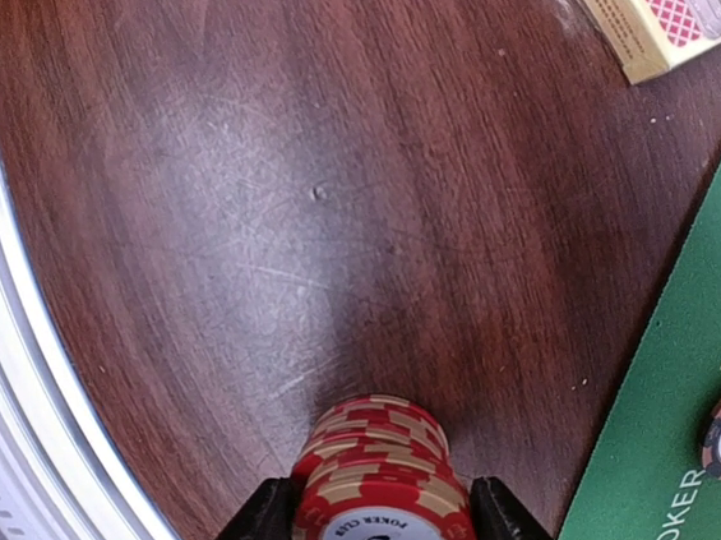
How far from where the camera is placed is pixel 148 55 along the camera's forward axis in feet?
0.328

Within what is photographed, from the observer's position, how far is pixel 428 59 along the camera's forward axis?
0.094 m

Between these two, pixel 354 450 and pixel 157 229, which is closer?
pixel 354 450

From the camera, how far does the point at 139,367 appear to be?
4.62 inches

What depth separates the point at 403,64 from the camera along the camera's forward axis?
95 millimetres

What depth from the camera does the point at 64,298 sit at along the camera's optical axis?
0.381 feet

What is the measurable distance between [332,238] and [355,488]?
5.8 cm

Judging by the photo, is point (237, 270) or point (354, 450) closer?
point (354, 450)

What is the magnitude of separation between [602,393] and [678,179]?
63 millimetres

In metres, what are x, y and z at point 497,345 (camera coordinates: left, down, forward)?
(-0.035, 0.019, 0.106)

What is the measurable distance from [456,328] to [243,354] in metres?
0.057

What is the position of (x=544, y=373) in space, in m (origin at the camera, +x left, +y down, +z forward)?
(-0.049, 0.028, 0.106)

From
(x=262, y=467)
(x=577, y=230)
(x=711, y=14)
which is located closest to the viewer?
(x=711, y=14)

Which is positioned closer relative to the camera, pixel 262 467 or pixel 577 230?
pixel 577 230

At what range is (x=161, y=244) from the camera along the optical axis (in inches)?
4.31

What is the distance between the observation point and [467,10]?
0.298 ft

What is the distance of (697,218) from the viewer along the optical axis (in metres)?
0.092

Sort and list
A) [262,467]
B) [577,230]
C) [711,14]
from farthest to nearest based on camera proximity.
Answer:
[262,467] > [577,230] > [711,14]

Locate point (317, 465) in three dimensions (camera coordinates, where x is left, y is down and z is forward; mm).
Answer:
(10, 42, 88)

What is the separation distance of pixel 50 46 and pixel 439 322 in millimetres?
147

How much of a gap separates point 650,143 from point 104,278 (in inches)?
6.17

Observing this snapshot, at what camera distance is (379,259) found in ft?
0.343

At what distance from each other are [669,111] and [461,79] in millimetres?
58
